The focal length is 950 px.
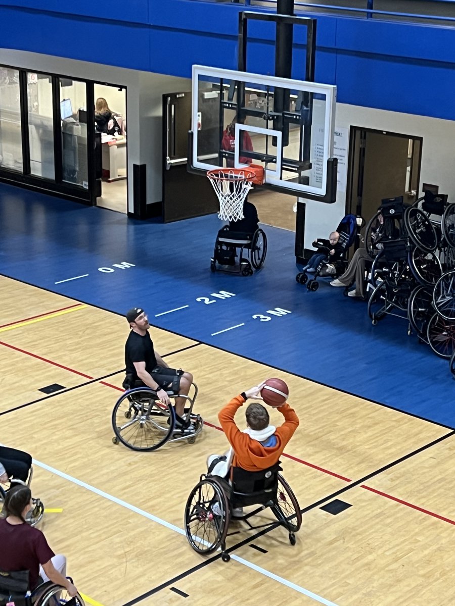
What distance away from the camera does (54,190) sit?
68.9 ft

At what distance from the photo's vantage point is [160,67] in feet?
48.2

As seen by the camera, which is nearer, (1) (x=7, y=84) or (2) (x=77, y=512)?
(2) (x=77, y=512)

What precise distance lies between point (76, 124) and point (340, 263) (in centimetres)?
752

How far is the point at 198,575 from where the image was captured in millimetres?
7930

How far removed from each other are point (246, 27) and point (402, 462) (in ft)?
21.5

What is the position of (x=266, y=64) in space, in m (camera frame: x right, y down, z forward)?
(0.54, -3.34, 13.31)

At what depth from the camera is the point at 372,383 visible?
39.2 ft

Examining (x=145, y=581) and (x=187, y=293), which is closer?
(x=145, y=581)

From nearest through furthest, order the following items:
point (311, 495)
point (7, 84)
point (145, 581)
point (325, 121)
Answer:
point (145, 581) → point (311, 495) → point (325, 121) → point (7, 84)

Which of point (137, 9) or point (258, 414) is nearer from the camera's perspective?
point (258, 414)

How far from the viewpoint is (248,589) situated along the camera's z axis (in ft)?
25.4

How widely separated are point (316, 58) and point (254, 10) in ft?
4.05

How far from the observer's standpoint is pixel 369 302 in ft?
45.3

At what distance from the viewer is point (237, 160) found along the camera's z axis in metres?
13.5

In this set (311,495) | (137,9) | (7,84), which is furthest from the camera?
(7,84)

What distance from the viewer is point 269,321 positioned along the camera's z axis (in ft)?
45.8

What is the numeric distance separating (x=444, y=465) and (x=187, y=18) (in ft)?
25.6

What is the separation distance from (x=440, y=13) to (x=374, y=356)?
5.03 m

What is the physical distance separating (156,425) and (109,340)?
3192 mm

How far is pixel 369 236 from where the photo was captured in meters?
14.4

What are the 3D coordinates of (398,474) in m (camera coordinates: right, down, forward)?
(1.74, 1.74, 9.68)

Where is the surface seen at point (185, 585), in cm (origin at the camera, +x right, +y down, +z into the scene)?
(-35, 232, 780)
